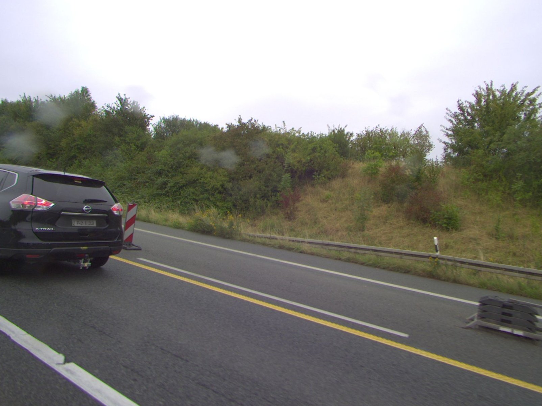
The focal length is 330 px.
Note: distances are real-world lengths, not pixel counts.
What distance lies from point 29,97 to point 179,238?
50311mm

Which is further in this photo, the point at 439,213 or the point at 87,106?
the point at 87,106

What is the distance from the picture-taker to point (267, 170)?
21.5 meters

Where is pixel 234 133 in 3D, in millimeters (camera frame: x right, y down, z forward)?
(-2660, -4883, 24638)

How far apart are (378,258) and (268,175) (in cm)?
1111

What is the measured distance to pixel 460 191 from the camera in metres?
18.3

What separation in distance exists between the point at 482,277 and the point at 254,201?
501 inches

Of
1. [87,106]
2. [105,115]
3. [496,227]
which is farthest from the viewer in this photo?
[87,106]

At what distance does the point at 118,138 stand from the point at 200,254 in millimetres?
26154

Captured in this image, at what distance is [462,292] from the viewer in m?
8.65

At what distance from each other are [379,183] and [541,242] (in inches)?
355

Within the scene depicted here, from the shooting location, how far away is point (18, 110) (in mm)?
50120

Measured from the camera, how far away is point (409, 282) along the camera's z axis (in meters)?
9.21

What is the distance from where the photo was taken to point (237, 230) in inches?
597

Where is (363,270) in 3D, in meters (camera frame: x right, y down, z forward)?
(2.93, 2.05, 10.43)

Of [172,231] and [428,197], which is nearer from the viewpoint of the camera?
[172,231]

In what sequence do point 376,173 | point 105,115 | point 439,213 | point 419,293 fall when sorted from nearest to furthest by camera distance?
point 419,293 < point 439,213 < point 376,173 < point 105,115

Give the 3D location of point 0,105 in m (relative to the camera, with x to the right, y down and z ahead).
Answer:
(-41.56, -14.41, 53.43)

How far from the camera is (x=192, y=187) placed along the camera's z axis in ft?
74.9

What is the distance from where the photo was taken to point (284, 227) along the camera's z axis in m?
18.7

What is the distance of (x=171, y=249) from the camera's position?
9.86 meters

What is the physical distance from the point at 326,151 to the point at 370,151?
3570 millimetres

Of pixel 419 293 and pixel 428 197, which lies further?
pixel 428 197
